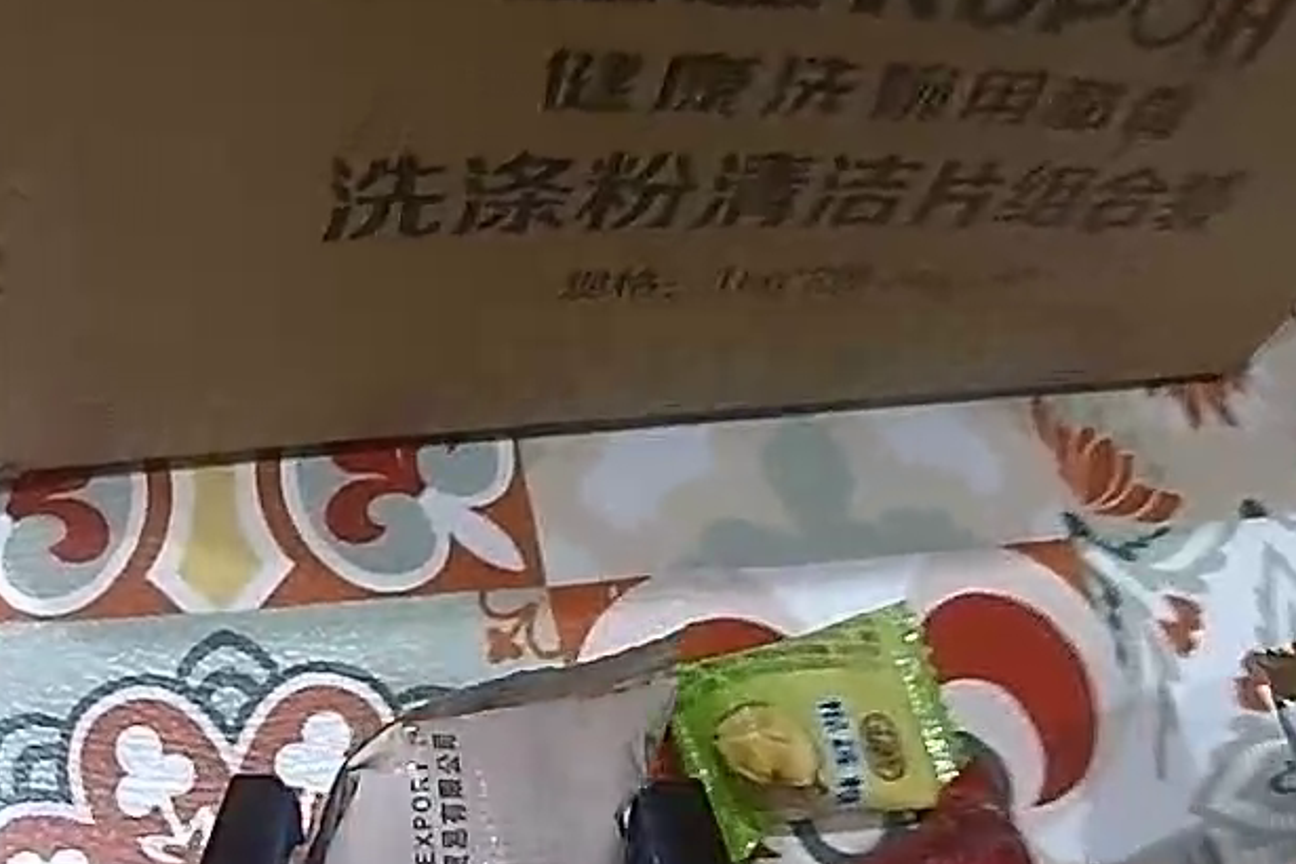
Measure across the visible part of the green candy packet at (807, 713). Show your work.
Real size ≈ 2.7 cm
Edge pixels: (788, 640), (839, 831)
Apparent size = √((839 - 788)² + (831 - 640)²) = 198 px
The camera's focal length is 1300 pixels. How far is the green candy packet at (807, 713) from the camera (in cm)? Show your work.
Distance from the camera = focal length × real size / apparent size = 1300 × 2.7 / 198 = 17.7 cm
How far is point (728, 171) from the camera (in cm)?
14.8
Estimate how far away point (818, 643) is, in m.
0.174
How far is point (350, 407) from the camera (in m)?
0.179
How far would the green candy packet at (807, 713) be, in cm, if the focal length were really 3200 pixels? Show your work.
Distance from the camera = focal length × real size / apparent size = 3200 × 2.7 / 198 = 43.6 cm
